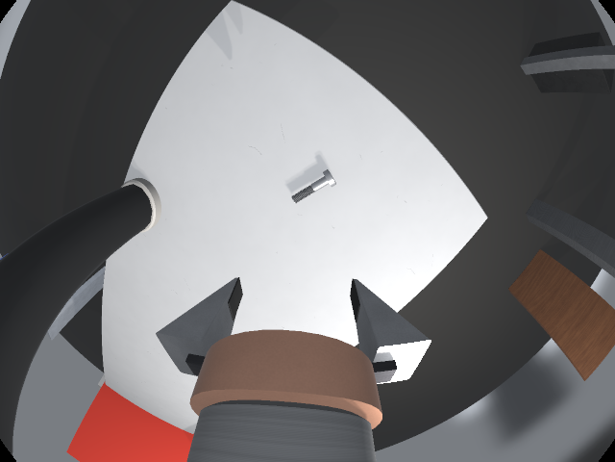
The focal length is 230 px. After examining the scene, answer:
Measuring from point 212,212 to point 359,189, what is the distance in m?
0.216

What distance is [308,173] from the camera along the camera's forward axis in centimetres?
30.3

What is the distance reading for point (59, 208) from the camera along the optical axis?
46.41 inches

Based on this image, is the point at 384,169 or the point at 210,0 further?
the point at 210,0

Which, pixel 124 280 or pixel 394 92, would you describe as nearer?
pixel 124 280

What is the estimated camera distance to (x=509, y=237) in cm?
124.1

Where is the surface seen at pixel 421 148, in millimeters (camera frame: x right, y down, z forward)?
(161, -116, 284)

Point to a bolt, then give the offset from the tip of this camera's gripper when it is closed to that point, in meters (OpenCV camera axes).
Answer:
(315, 187), offset (0.019, -0.097, 0.130)

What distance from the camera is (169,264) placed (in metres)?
0.362

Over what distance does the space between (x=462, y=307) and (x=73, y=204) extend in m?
3.243

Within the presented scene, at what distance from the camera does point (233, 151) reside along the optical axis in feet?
0.953

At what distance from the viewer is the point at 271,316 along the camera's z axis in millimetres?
400

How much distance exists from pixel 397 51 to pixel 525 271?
1.955m

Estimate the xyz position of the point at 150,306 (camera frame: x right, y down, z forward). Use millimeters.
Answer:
(-345, 166, 407)

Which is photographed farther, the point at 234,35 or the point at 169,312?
the point at 169,312

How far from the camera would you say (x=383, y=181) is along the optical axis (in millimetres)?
305

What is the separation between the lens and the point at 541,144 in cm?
96.2

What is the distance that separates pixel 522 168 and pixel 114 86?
271.3 centimetres
